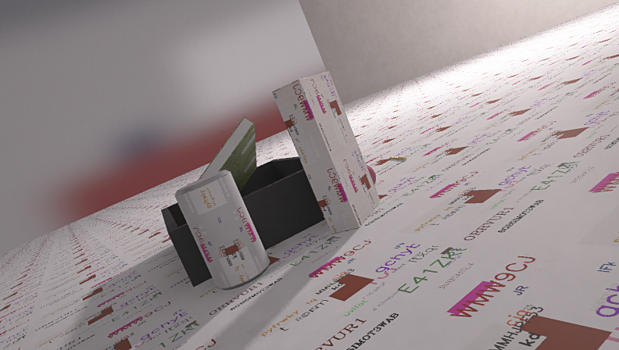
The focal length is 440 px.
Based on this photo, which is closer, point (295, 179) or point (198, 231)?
point (198, 231)

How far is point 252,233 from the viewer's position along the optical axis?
492mm

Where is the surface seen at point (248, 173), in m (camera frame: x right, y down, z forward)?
(-0.117, -0.002, 0.842)

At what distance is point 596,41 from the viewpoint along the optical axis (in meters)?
1.335

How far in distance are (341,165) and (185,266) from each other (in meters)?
0.231

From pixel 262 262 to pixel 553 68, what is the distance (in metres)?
1.023

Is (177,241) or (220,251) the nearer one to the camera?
(220,251)

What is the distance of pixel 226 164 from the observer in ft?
2.151

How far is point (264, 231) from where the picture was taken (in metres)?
0.584

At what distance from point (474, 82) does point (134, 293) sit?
1.433 meters

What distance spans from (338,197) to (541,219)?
220 millimetres

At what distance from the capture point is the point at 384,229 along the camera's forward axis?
1.560ft

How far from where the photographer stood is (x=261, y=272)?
488mm

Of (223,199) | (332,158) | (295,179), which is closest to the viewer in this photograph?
(223,199)

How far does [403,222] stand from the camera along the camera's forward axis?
0.472 m

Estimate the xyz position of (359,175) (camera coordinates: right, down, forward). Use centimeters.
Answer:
(6.2, 0.0, 55.4)

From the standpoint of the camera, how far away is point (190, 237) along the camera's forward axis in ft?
1.809
